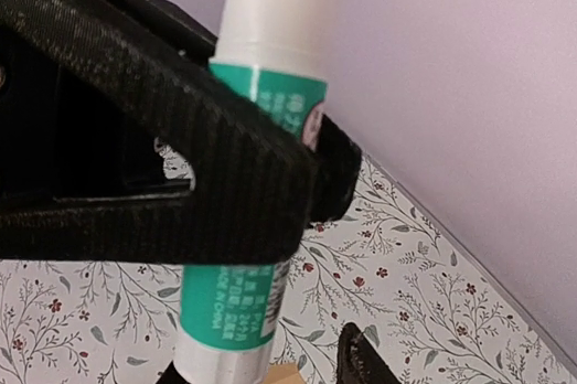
Sorting the image centre and the floral cloth located at (x=75, y=337) by x descending, which comes first, the centre or the object?
The centre

Right or left: which direction should I push the floral cloth located at (x=75, y=337) to close its gap with the photo's centre line?
Right

